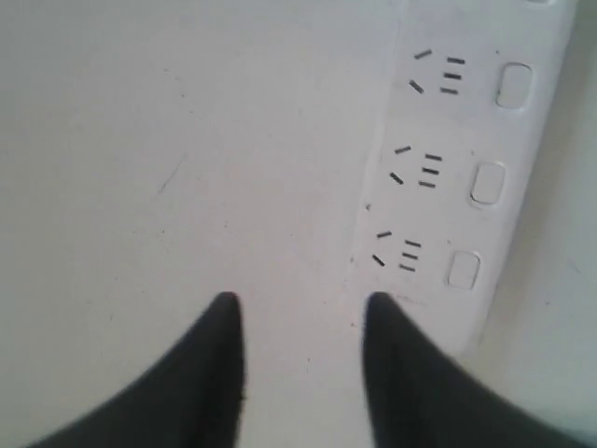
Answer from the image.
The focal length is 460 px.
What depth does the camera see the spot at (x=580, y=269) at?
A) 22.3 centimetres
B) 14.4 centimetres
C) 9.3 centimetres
A
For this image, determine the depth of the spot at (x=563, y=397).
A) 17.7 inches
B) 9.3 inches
B
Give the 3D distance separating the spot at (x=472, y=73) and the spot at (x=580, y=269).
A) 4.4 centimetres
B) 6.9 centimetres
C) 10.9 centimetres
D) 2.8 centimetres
C
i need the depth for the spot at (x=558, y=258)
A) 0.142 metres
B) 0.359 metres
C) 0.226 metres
C
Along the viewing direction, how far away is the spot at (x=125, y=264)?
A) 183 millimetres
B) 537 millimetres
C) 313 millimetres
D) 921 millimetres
C
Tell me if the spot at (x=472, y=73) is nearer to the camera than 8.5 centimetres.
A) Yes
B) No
B
